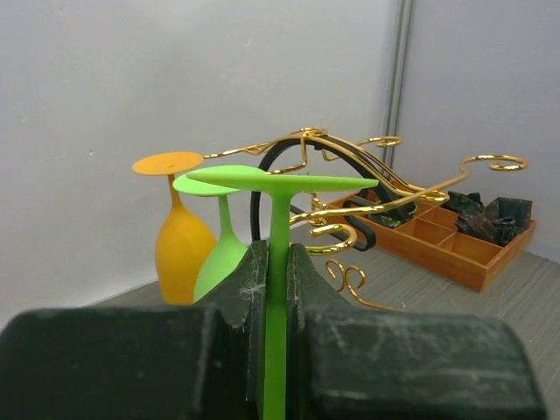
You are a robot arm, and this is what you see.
From this vantage point, how far off is pixel (169,286)?

Approximately 15.8 inches.

Let me know the depth of pixel (98,298).

Approximately 22.5 inches.

Hey, which is nearer the camera, pixel (482,33) or pixel (190,158)?

Pixel (190,158).

